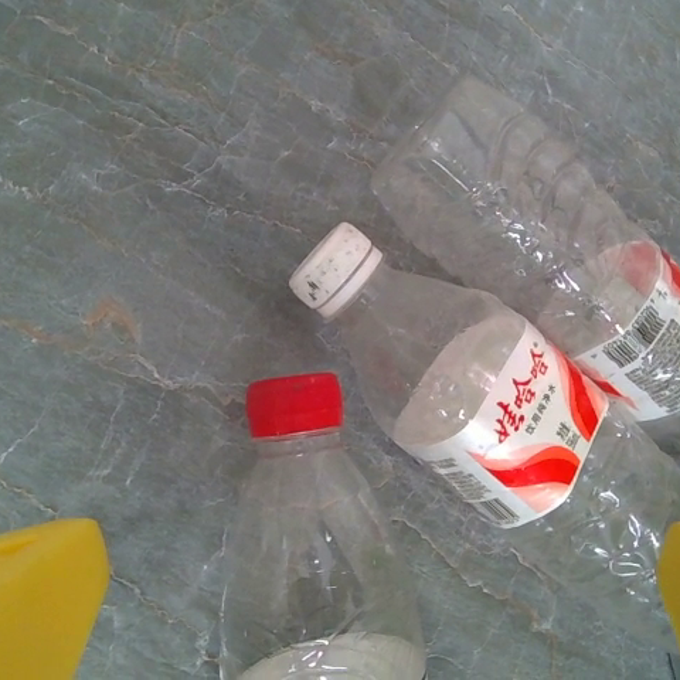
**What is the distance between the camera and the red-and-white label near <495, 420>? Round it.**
About 19 centimetres.

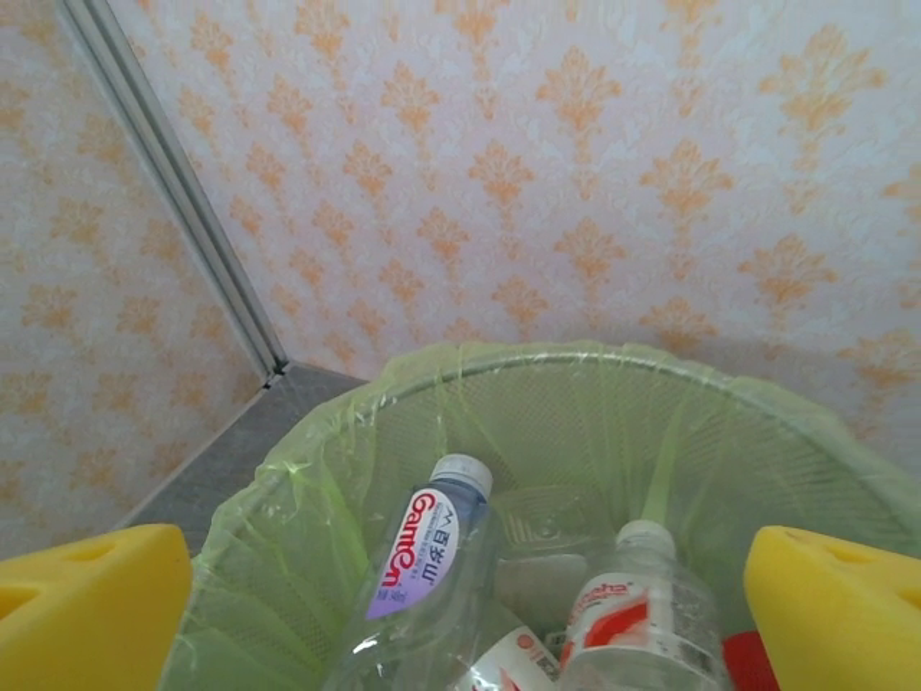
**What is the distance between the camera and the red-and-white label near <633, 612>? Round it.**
About 23 centimetres.

